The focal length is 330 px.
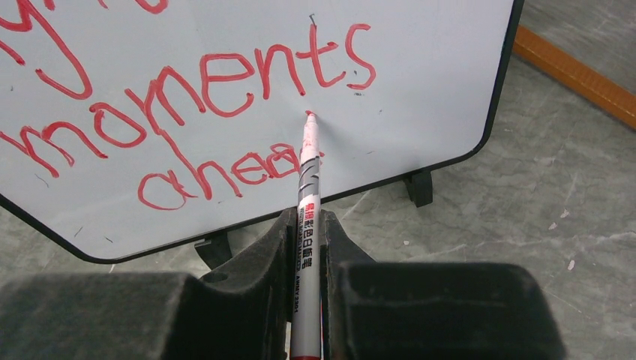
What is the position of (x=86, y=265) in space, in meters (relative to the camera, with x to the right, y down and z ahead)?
(-0.190, 0.069, 0.258)

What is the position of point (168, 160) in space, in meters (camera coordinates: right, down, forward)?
(-0.089, -0.010, 0.186)

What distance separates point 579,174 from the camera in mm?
264

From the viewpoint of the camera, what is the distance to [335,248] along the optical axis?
0.101m

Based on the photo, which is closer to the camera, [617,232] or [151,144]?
[151,144]

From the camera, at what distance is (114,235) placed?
0.708ft

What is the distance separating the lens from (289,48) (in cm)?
15.7

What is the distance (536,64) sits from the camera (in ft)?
0.878

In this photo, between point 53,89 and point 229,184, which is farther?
point 229,184

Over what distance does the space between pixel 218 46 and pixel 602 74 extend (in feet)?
1.041

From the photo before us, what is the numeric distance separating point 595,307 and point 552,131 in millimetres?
141

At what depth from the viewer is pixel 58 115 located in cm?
15.5

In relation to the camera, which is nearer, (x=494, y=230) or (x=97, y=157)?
(x=97, y=157)

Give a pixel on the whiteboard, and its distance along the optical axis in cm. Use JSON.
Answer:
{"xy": [419, 67], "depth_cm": 17.9}

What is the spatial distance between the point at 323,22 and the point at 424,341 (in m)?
0.151

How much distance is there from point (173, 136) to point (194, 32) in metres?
0.059

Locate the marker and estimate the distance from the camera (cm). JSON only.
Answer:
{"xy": [307, 180], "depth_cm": 15.4}

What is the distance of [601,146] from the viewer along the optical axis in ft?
0.878

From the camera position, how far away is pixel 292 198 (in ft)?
0.751
